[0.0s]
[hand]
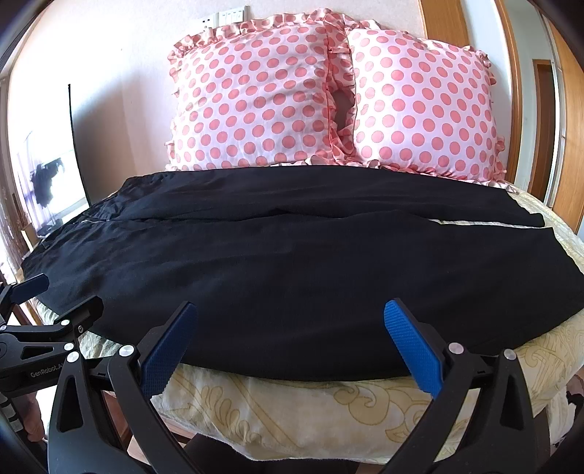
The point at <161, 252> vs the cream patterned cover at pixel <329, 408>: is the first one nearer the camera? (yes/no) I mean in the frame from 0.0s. no
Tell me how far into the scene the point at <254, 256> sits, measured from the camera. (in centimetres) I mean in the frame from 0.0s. That's 20.0 cm.
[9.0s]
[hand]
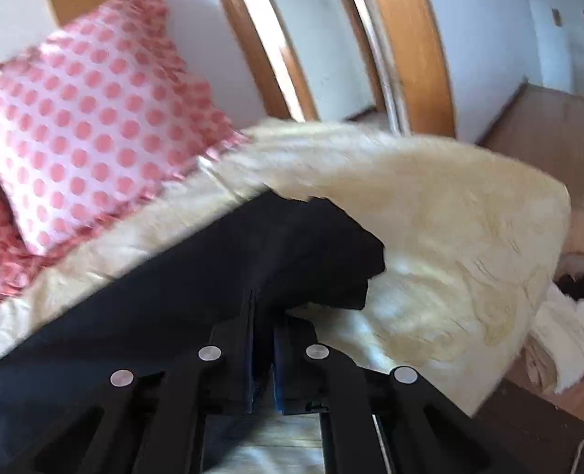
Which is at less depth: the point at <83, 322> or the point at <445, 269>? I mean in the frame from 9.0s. The point at <445, 269> is closer.
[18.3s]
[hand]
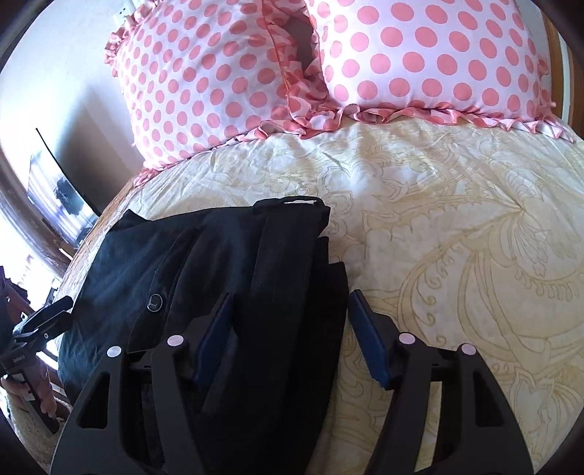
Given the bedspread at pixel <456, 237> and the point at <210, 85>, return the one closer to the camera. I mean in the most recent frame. Closer: the bedspread at pixel <456, 237>
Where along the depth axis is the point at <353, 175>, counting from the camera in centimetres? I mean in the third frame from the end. Maybe 36.4 cm.
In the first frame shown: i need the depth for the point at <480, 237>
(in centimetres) I'd estimate 19.4 cm.
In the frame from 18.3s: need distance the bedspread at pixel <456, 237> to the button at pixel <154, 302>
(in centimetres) The distance is about 21.5 cm.
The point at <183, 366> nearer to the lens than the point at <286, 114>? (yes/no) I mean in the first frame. yes
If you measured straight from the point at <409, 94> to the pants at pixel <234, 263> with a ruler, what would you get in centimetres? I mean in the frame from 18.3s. My estimate is 29.2 cm.
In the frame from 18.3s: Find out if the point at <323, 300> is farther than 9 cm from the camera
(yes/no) yes
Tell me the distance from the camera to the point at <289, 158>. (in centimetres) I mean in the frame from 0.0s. I'd estimate 46.9 cm.
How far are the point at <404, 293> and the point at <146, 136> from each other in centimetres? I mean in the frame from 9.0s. Approximately 39.4 cm.
